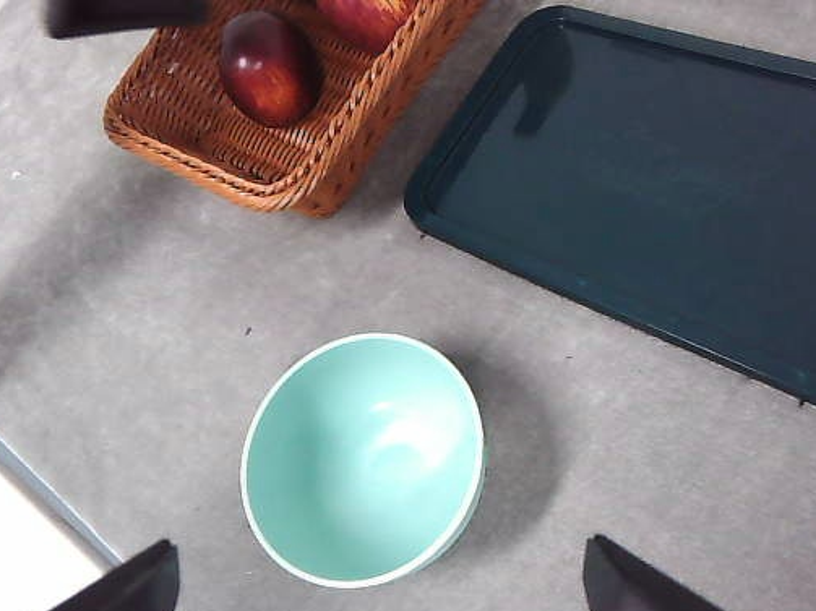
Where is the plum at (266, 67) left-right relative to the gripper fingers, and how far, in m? left by 0.070 m
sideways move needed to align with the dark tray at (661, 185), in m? right by 0.145 m
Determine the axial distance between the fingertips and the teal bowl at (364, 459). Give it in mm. 241 mm
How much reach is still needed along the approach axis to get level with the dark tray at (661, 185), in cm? 28.8 cm
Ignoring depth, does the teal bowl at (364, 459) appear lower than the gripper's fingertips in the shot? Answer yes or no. no
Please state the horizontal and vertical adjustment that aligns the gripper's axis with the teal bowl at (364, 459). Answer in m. left by 0.009 m; down by 0.103 m
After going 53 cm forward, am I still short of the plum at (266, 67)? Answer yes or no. no
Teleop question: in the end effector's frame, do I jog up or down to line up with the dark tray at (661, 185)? up
